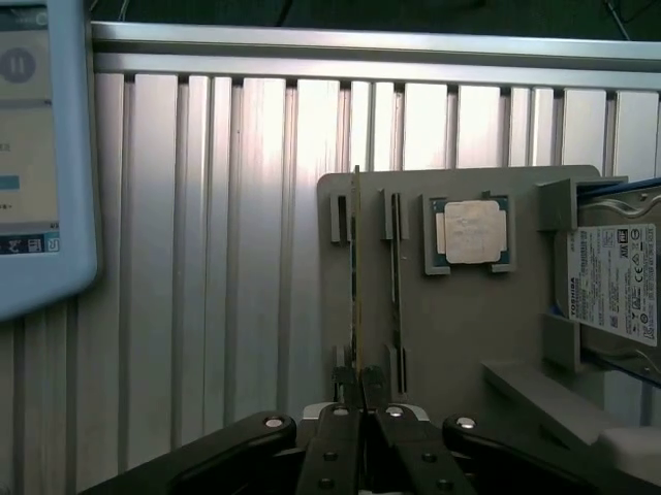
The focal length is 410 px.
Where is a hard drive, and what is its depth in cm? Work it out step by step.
Position in the image: (615, 284)
Edge pixels: (607, 187), (607, 365)
Size in pixels = 365 - 187 = 178 px
True size: about 10.7 cm
Depth = focal length * true size / size in pixels = 410 * 10.7 / 178 = 24.6 cm
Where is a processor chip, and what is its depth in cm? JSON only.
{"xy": [470, 232], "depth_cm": 28.1}
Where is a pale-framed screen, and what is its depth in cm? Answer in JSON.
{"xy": [41, 155], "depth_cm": 26.7}
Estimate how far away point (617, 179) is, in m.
0.253
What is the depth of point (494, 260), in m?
0.282
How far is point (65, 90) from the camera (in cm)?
26.6
